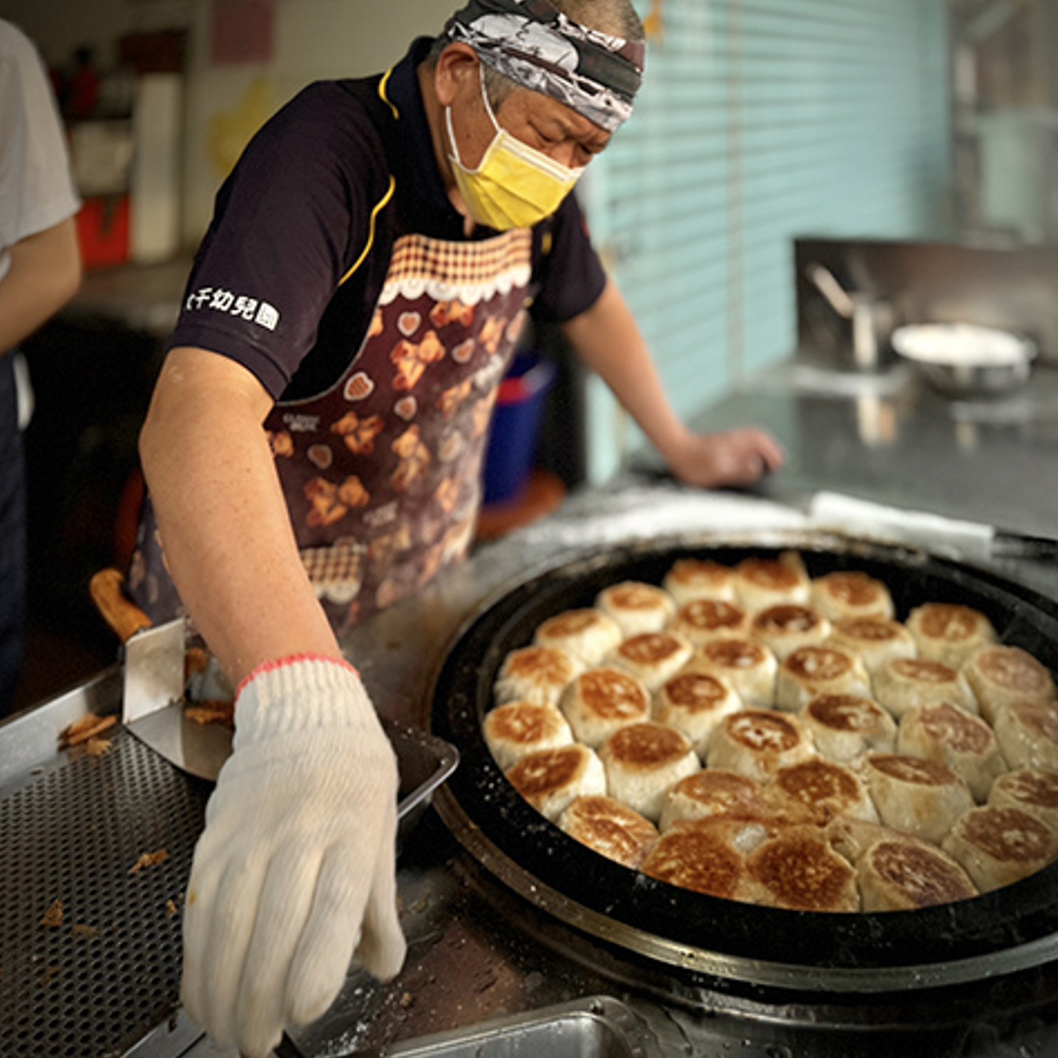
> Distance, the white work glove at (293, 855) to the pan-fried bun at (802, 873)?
Somewhere around 409mm.
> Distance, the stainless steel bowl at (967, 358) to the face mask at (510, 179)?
Somewhere around 1283mm.
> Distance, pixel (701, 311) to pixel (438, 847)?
Somewhere around 1799mm.
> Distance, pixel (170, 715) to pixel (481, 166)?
Somewhere around 523mm.
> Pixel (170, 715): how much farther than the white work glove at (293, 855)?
Around 308mm, I think.
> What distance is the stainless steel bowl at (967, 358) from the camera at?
2138mm from the camera.
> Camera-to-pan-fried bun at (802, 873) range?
I'd estimate 948mm.
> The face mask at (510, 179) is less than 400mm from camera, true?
Nope
